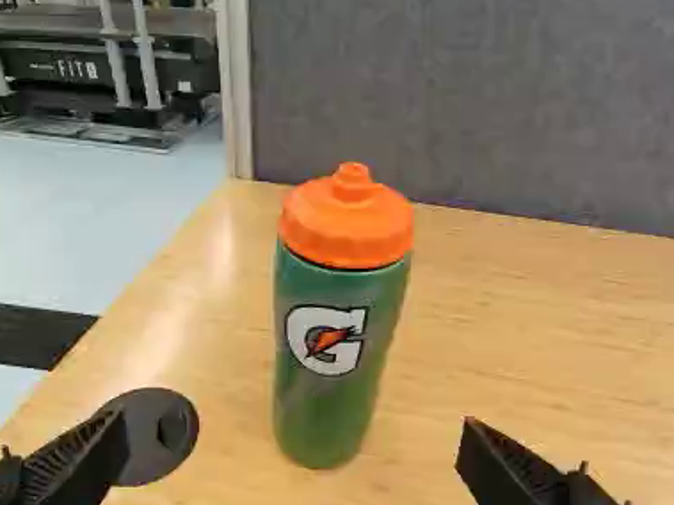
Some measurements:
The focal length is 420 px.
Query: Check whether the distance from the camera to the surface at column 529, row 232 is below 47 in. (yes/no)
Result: yes
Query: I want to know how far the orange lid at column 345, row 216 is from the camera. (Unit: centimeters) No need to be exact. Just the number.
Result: 21
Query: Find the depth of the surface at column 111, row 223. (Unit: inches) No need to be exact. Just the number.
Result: 76
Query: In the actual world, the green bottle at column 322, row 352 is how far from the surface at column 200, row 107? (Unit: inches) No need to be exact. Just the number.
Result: 122
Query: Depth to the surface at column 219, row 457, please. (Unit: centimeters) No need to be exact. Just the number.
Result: 30
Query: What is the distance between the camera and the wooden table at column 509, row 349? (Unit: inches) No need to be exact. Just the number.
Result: 17
